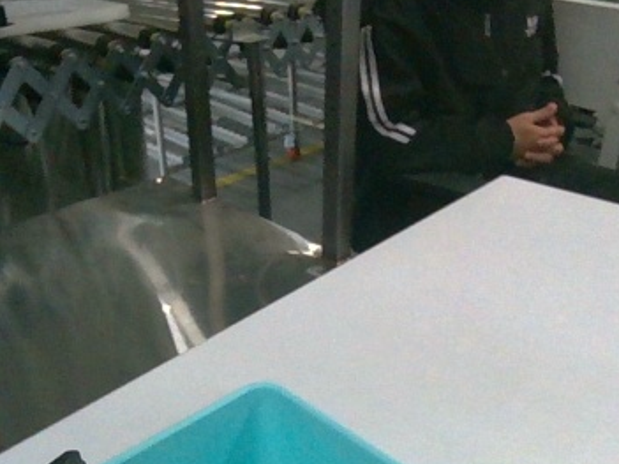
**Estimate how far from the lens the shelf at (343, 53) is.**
110.9 centimetres

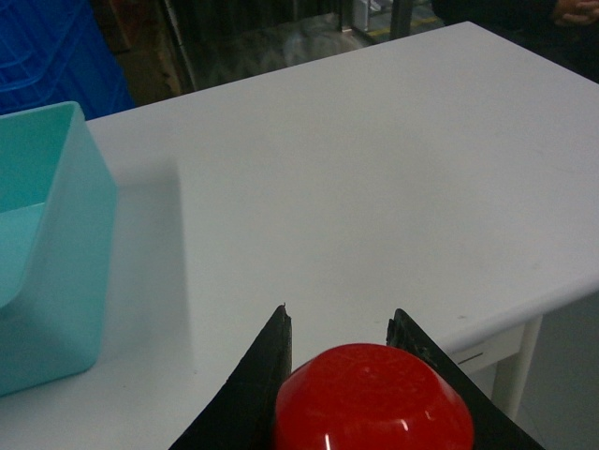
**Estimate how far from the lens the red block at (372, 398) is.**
6.0 centimetres

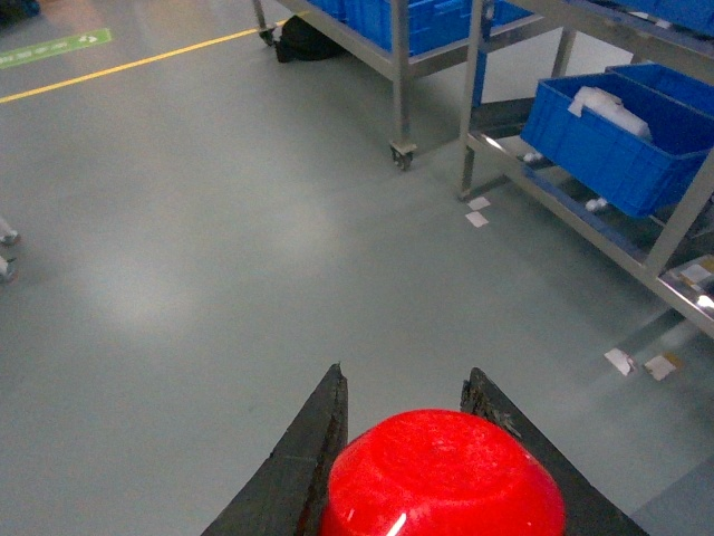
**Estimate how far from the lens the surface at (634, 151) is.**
100.2 centimetres

